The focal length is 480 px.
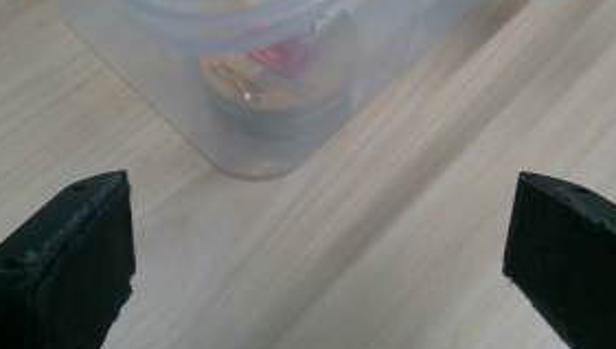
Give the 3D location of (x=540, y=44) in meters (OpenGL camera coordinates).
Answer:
(0.112, 0.063, -0.236)

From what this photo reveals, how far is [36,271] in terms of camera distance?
0.206ft

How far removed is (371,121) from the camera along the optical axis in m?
0.219

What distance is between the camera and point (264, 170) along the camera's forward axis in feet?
0.683

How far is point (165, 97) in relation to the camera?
212 millimetres

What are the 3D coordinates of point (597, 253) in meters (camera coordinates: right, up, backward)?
(0.045, -0.012, -0.078)

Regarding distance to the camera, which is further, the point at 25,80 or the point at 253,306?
the point at 25,80

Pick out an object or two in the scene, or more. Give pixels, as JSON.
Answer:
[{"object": "wall", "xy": [266, 86]}]

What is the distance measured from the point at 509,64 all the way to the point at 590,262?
174mm

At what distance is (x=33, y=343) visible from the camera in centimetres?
6.3

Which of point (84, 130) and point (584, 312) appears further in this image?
point (84, 130)

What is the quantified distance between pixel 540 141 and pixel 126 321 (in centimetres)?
18.9

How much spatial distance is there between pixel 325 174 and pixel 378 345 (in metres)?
0.072

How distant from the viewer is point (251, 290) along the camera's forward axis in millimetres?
186

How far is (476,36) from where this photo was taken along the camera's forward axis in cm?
23.9

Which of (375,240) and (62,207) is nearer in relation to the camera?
(62,207)

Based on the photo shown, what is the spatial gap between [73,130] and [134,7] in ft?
0.398

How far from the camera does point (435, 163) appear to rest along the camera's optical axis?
209 mm
